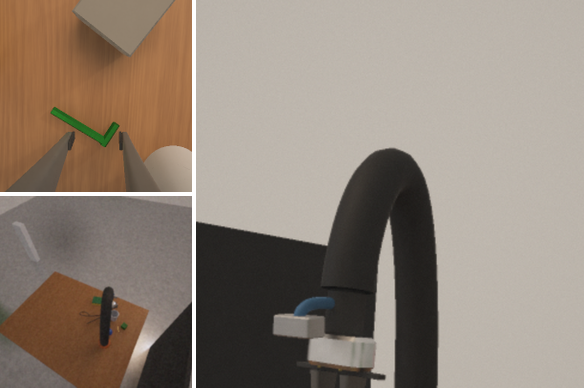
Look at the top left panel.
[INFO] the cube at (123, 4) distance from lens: 0.123 m.
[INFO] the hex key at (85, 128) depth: 0.174 m.
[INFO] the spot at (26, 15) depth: 0.164 m.
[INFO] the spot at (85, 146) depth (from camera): 0.182 m.
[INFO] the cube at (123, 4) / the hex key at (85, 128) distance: 0.089 m.
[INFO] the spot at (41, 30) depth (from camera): 0.165 m.
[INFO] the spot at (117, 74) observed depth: 0.170 m.
